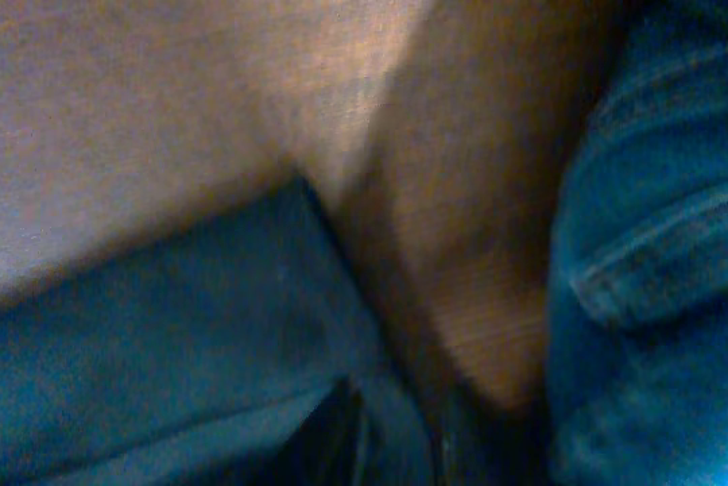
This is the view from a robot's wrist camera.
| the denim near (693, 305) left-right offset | 1.9 inches to the right |
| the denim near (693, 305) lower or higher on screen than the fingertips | higher |
